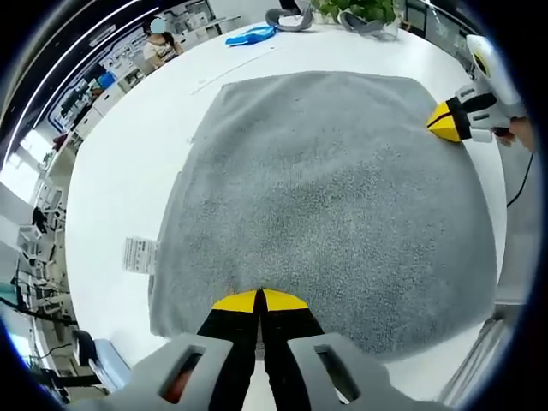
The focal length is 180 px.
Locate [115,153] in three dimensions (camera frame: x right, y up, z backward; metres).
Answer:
(-0.315, 0.113, -0.264)

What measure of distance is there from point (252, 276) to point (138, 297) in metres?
0.131

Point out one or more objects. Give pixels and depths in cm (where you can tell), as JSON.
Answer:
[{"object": "grey towel", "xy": [333, 197], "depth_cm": 13.3}, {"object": "green plant", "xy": [355, 8]}, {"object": "white table", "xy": [120, 171], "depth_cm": 22.7}, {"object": "white care label", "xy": [139, 254]}]

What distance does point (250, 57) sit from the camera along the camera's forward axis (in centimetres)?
30.5

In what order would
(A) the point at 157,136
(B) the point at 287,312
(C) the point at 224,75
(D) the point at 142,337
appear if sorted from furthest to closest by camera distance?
(C) the point at 224,75 > (A) the point at 157,136 > (D) the point at 142,337 > (B) the point at 287,312

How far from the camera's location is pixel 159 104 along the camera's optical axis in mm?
296

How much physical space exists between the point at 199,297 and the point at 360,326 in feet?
0.397

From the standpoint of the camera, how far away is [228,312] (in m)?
0.078

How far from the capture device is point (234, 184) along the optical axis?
6.15 inches

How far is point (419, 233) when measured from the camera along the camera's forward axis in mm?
104

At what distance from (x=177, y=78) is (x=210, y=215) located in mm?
457

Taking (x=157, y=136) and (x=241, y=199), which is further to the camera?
(x=157, y=136)

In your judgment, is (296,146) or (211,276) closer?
(211,276)

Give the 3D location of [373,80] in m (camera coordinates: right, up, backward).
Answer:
(0.174, 0.208, -0.201)

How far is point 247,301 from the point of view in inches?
3.52

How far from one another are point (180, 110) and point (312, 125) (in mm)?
230

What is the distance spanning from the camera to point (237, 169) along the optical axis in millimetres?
163

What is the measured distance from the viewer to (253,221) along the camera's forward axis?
139 mm
